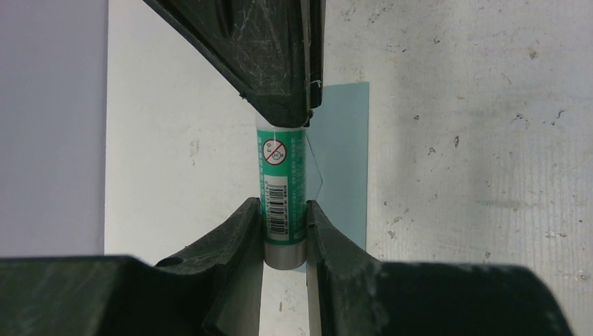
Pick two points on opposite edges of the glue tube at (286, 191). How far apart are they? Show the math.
Real size ≈ 1.7 cm
Edges: (260, 191), (304, 191)
Apparent size = 304 - 260 = 44 px
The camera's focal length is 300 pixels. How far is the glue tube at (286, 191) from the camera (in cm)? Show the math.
Distance = focal length · real size / apparent size = 300 · 1.7 / 44 = 11.6 cm
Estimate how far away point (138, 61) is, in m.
0.490
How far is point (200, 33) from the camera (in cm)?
9.4
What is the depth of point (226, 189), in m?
0.413
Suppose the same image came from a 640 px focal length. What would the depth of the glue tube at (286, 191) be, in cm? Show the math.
Distance = focal length · real size / apparent size = 640 · 1.7 / 44 = 24.7 cm
